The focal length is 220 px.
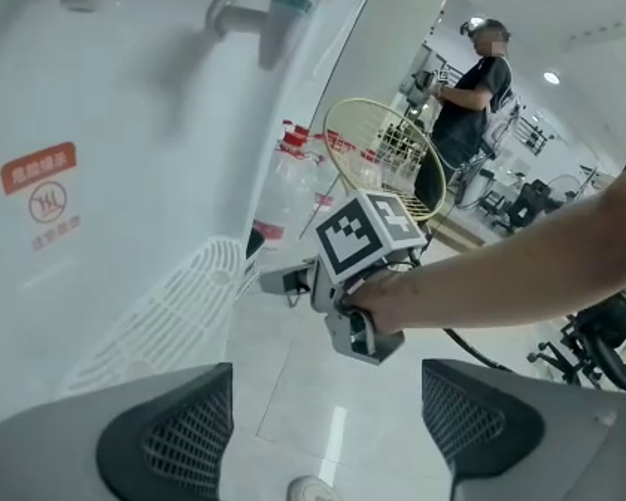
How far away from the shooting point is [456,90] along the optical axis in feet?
3.220

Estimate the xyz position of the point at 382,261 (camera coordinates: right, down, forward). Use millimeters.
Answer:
(61, 10, 192)

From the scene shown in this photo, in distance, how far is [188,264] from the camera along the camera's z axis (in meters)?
0.203

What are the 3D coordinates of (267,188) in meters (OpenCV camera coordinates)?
(-0.136, -0.185, 0.660)

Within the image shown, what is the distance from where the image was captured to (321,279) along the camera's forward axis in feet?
0.726

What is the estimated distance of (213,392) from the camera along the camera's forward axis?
0.228 ft

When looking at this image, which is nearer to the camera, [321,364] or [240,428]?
[240,428]

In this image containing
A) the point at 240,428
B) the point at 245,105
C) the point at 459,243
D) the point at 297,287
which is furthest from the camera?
the point at 459,243

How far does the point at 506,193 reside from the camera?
3163 millimetres

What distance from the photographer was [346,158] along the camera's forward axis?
113.1 cm

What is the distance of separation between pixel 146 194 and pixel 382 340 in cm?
24.1

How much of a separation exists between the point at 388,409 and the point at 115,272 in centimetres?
77.3

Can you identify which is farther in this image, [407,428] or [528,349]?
[528,349]

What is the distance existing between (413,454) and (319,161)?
3.148ft

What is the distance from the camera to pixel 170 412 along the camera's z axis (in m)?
0.049

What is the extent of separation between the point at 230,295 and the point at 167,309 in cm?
5.7

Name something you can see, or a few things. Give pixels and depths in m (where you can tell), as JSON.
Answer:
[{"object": "small red warning sticker", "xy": [40, 170]}, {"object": "slotted white drip grille", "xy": [166, 313], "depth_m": 0.158}]

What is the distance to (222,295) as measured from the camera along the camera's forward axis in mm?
197
